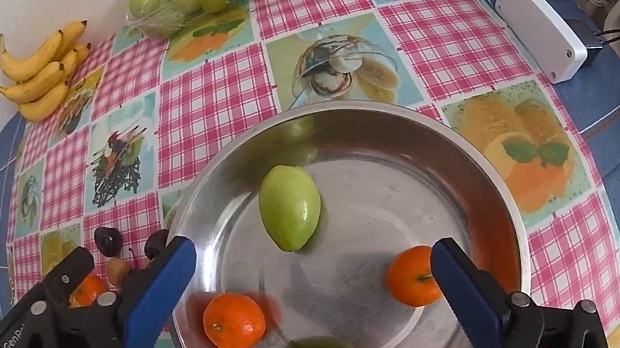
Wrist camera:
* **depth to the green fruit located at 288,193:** 170 millimetres
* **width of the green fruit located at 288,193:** 38 millimetres
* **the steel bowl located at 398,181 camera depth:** 191 millimetres
